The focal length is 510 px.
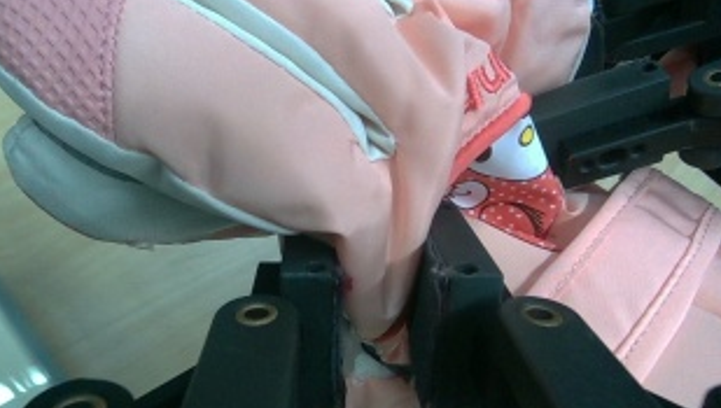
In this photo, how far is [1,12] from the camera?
6.1cm

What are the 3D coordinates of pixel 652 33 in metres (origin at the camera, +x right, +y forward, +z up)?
(0.075, 0.139, 0.044)

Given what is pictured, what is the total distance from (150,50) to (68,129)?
1.4cm

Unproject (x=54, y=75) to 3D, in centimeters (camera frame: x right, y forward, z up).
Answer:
(-3.8, 6.0, 1.6)

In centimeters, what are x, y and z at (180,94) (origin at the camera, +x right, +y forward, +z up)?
(-2.3, 6.3, 1.4)

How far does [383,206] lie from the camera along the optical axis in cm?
7.8

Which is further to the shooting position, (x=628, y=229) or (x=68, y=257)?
(x=68, y=257)

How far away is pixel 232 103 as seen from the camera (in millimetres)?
65

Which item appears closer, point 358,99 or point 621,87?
point 358,99

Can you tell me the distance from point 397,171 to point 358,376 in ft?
0.139

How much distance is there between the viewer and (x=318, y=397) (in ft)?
0.258

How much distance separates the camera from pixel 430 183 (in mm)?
80

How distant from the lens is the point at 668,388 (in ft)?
0.261

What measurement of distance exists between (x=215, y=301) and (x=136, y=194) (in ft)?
0.754

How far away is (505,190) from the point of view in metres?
0.098

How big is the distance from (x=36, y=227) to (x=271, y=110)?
10.89 inches

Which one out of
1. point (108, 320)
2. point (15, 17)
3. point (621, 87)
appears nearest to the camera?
point (15, 17)

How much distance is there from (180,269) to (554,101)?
247mm

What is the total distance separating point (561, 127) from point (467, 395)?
51mm

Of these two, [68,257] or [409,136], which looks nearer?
[409,136]

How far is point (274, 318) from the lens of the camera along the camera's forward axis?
6.6 centimetres

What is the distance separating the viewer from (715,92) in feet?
0.326

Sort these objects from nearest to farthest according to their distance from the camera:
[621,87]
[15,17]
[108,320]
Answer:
[15,17]
[621,87]
[108,320]
